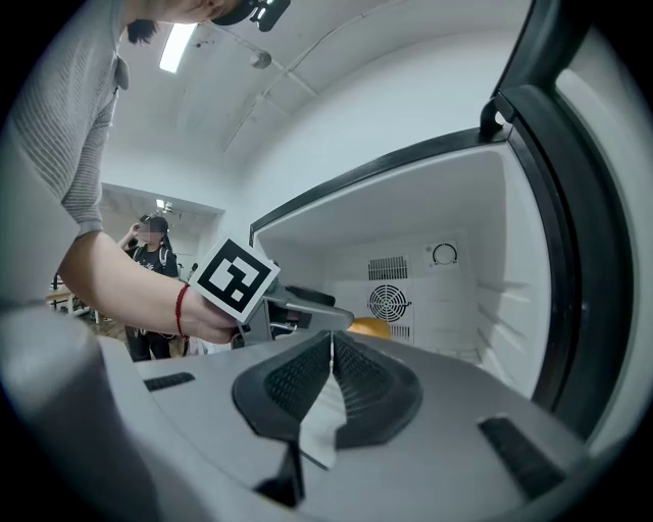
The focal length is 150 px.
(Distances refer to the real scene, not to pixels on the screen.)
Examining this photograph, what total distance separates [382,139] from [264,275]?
104.8 centimetres

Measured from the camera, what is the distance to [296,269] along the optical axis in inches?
13.81

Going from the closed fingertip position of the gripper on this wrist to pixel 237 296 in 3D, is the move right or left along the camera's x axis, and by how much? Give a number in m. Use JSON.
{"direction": "left", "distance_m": 0.077}

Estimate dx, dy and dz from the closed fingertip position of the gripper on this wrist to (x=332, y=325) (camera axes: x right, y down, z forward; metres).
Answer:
(0.010, 0.031, 0.072)

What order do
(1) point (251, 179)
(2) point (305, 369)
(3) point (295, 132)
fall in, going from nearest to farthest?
1. (2) point (305, 369)
2. (3) point (295, 132)
3. (1) point (251, 179)

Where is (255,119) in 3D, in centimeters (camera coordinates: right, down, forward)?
(-98.3, -182.6, 153.5)

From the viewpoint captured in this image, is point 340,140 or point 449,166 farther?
point 340,140

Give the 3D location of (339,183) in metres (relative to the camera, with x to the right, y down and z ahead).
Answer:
(0.011, -0.084, 0.165)

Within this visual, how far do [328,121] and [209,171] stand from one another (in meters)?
1.903

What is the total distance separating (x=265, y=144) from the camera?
6.014 ft

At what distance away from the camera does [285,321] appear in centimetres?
17.1

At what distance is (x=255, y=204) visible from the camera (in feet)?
5.600

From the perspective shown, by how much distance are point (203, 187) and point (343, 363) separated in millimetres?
2657

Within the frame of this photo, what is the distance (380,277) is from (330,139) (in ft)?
3.998

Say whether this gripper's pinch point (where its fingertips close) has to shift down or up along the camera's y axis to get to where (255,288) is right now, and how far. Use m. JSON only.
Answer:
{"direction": "up", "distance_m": 0.024}

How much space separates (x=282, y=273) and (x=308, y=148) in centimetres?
134.0

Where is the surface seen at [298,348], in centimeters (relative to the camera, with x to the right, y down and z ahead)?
(-1.7, 5.0, 7.6)

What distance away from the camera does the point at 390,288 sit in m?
0.315

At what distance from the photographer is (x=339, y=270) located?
404 mm

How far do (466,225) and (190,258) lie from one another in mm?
4699

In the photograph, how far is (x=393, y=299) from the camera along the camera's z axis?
1.003ft

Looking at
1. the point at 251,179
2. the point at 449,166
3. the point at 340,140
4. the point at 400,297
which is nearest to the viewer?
the point at 449,166

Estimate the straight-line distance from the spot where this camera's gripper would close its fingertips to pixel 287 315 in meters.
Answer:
0.078

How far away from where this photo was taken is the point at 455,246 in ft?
0.797

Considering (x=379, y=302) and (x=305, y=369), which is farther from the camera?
(x=379, y=302)

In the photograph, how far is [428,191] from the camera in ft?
0.451
